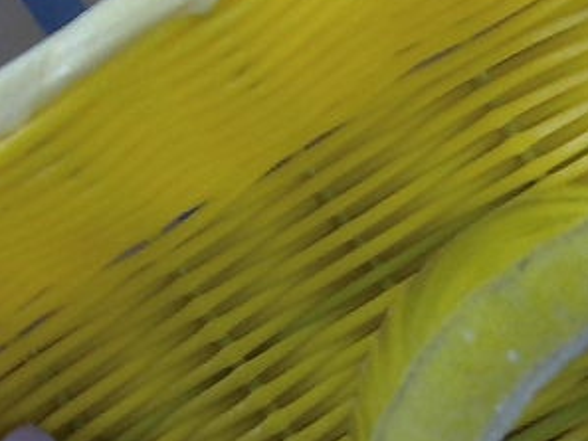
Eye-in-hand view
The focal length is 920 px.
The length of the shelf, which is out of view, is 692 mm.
1. Can you tell how far the tape seen at (537,297) is from the camera in mm? A rough figure will do. Answer in JSON.
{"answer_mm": 129}
2. How far back from the lens is the spot at (505,277) in mm? A rough figure will do. Answer in JSON.
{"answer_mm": 130}
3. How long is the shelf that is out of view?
The shelf is 692 mm long.
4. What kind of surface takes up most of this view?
Most of the view is a woven surface of thin parallel strips with narrow gaps between them.
5. What's the extra depth of the spot at (230,115) beyond the spot at (511,388) in mm? A rough figure will do. Answer in JSON.
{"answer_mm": 27}
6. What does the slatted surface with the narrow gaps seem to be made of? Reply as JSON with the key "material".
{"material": "woven wicker-like strips"}
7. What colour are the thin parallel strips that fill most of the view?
Yellow
